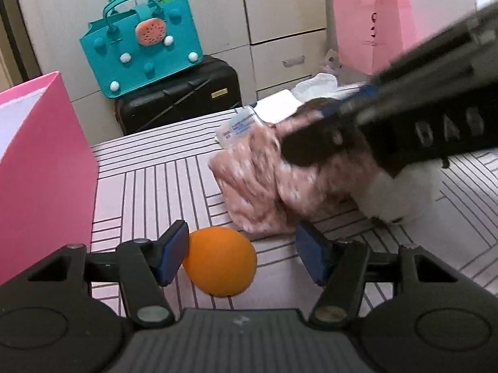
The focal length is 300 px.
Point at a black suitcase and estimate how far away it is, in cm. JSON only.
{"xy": [201, 90], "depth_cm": 79.8}
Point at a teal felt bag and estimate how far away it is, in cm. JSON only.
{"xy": [134, 47], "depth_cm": 70.9}
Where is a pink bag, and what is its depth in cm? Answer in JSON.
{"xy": [373, 18], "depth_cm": 77.3}
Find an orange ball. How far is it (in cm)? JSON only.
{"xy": [220, 263], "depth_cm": 14.4}
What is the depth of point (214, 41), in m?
0.969
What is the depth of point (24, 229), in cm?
12.2
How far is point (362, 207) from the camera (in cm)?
18.1
